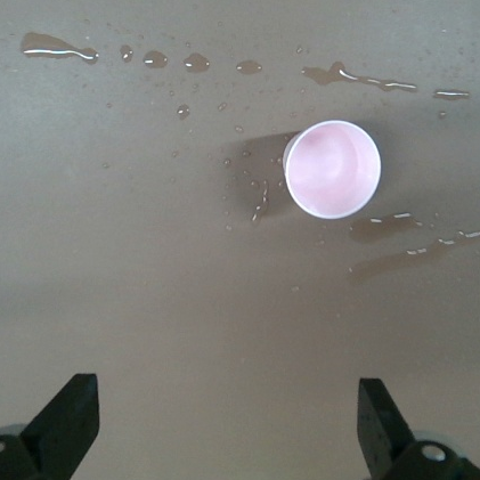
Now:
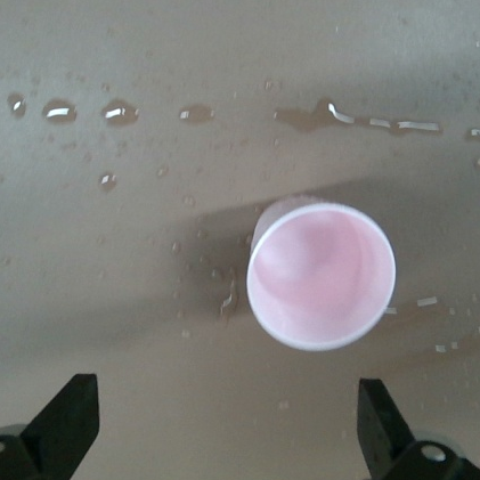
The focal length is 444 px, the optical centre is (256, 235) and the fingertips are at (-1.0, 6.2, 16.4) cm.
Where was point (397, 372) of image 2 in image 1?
[378, 268]
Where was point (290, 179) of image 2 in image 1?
[310, 118]
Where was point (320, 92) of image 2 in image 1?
[335, 57]
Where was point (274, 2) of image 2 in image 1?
out of view
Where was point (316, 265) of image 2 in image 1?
[326, 171]
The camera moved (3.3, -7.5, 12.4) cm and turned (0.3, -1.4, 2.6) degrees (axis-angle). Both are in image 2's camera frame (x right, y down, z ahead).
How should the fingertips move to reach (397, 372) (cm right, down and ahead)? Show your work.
In image 1: (378, 268)
Lens distortion: small
With the camera's turn undone = (378, 268) rotated by (-0.3, 1.4, -2.6) degrees = (391, 265)
Shift in y = 265 - 372 = -107 px
Pixels from centre = 265 - 235 = 30 px
Depth = (focal length * move down - pixels from centre * move ahead) / shift = (444 * (-7.5) - 30 * 12.4) / (-107) = (-3330 - 372) / (-107) = -3702 / (-107) = 34.6 cm
Right of the camera = (x - centre x) * depth / focal length = (397 - 256) * 34.6 / 444 = 11.0 cm
Down from the camera = (y - centre y) * depth / focal length = (372 - 235) * 34.6 / 444 = 10.7 cm
From the fingertips = (right, down, depth) - fingertips = (11.0, 10.7, 34.6) - (-1.0, 6.2, 16.4) = (12.0, 4.5, 18.2) cm
Is that point where the fingertips would close? no
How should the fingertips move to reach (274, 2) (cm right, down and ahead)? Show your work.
In image 1: out of view, so can't triangulate
Depth ≈ 26.4 cm
Right of the camera = (x - centre x) * depth / focal length = (274 - 256) * 26.4 / 444 = 1.1 cm
Down from the camera = (y - centre y) * depth / focal length = (2 - 235) * 26.4 / 444 = -13.9 cm
From the fingertips = (right, down, depth) - fingertips = (1.1, -13.9, 26.4) - (-1.0, 6.2, 16.4) = (2.1, -20.1, 10.0) cm
Is that point where the fingertips would close? no
